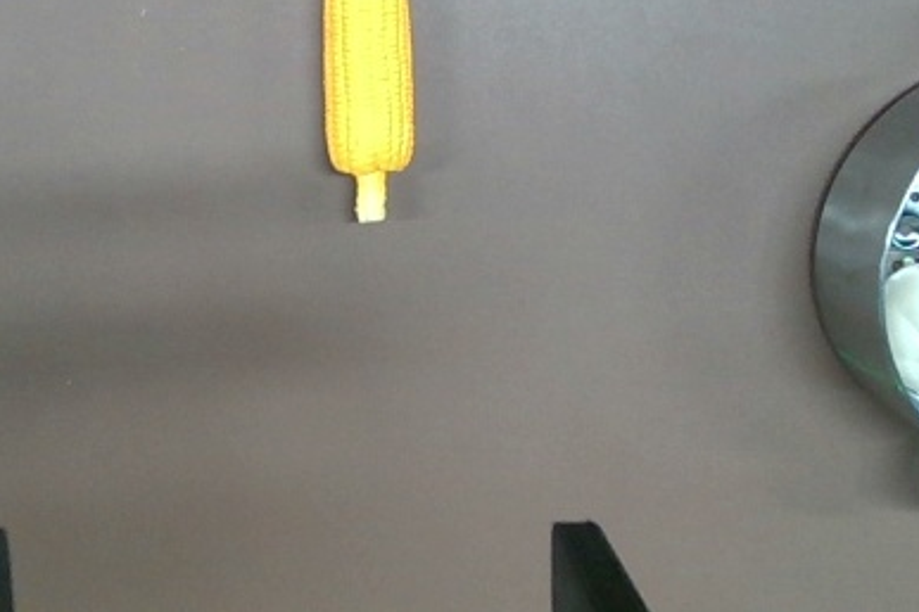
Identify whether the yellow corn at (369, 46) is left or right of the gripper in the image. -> Right, I think.
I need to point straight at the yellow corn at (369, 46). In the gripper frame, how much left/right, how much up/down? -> You'd move 28 mm right and 106 mm up.
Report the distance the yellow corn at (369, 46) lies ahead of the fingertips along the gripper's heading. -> About 359 mm, forward only.
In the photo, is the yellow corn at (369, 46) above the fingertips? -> Yes.
